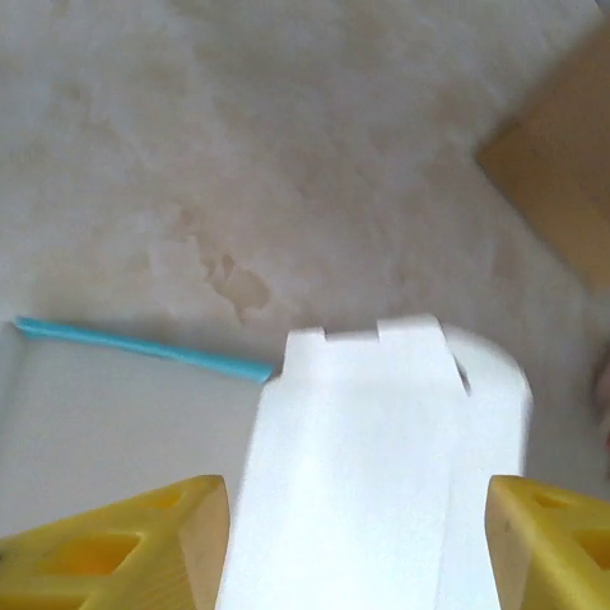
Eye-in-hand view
Prompt: As seen in the frame, should the box at (605, 162) be carried up or down to reach the blue strip?
Response: down

Prompt: Considering only horizontal position, should the blue strip be moved right or left to be centred in the frame?
Response: right

Prompt: Would a person carrying the blue strip over to the box at (605, 162) have to move it toward the right or the left side of the photo?
Response: right

